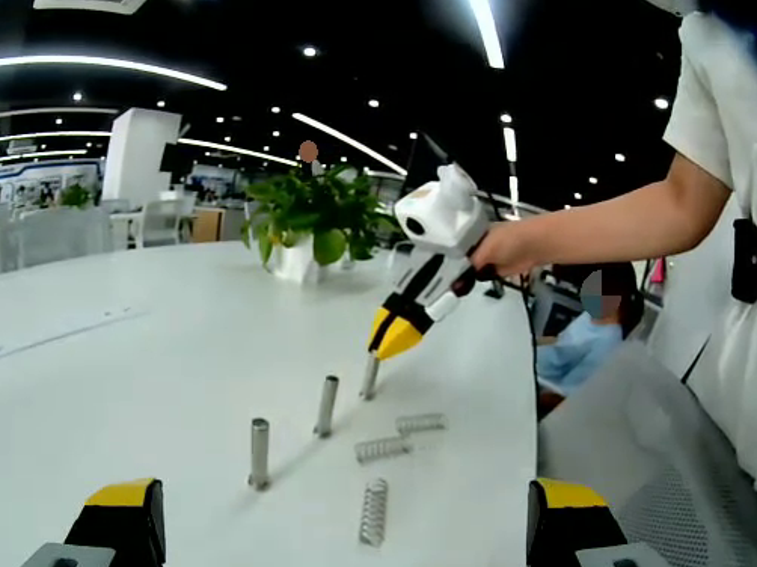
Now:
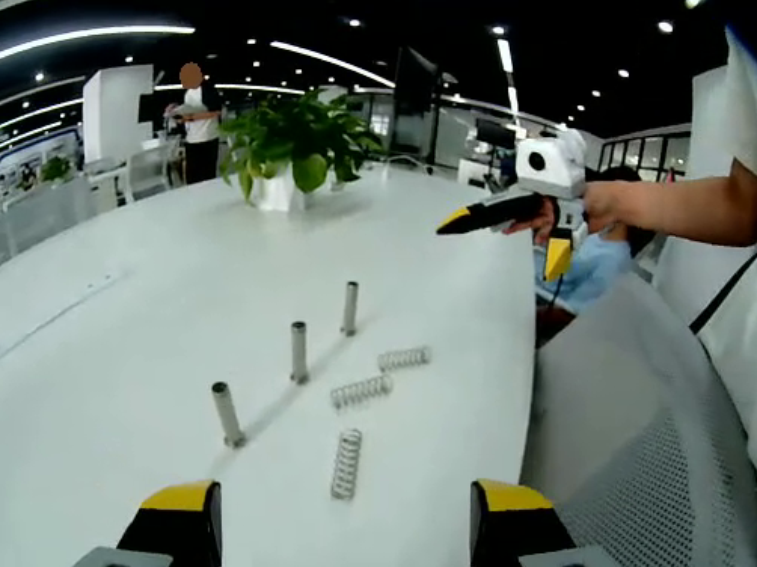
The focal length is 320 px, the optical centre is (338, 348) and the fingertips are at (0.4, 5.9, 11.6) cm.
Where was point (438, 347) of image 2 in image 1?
[452, 415]
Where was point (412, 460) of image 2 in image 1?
[434, 513]
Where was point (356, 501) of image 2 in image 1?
[385, 548]
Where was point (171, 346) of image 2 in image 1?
[190, 385]
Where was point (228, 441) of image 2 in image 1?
[252, 481]
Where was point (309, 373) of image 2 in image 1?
[332, 428]
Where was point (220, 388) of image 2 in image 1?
[260, 423]
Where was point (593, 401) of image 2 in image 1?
[593, 462]
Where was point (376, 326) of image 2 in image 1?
[393, 393]
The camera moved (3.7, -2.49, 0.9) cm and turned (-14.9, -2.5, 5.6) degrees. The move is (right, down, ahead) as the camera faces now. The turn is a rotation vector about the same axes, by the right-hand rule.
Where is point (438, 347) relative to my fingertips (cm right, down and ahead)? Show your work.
In image 1: (452, 415)
Lens distortion: too large to triangulate
Estimated depth: about 33.0 cm
Right of the camera: about 10.6 cm
Down from the camera: about -0.1 cm
From the fingertips = (right, down, depth) - fingertips = (10.6, -0.1, 33.0) - (0.4, 5.9, 11.6) = (10.2, -6.0, 21.4) cm
Between the fingers? no
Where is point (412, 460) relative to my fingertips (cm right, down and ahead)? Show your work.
In image 1: (434, 513)
Lens distortion: too large to triangulate
Estimated depth: about 22.3 cm
Right of the camera: about 5.5 cm
Down from the camera: about 8.4 cm
From the fingertips = (right, down, depth) - fingertips = (5.5, 8.4, 22.3) - (0.4, 5.9, 11.6) = (5.1, 2.5, 10.7) cm
Between the fingers? no
